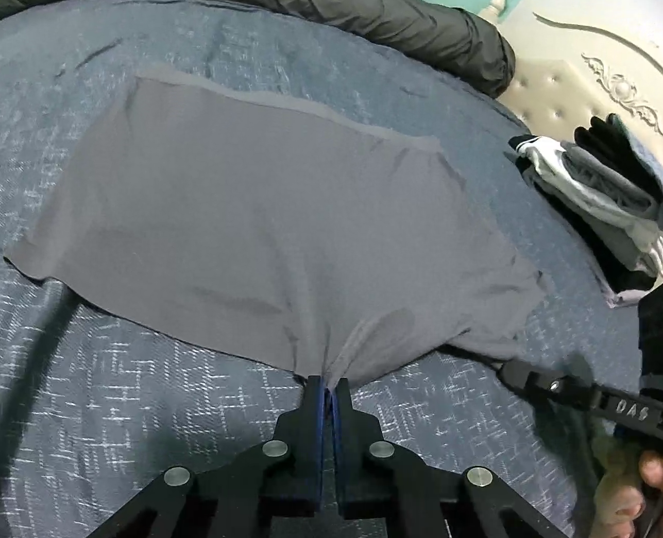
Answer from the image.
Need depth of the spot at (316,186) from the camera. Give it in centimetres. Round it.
Approximately 22 centimetres.

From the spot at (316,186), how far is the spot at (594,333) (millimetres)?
It comes to 366 millimetres.

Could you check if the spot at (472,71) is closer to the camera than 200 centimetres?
yes

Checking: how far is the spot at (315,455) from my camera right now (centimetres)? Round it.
It's 7 centimetres away.

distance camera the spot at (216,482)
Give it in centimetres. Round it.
It's 6 centimetres away.

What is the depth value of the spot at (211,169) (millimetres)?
It's about 184 millimetres away.

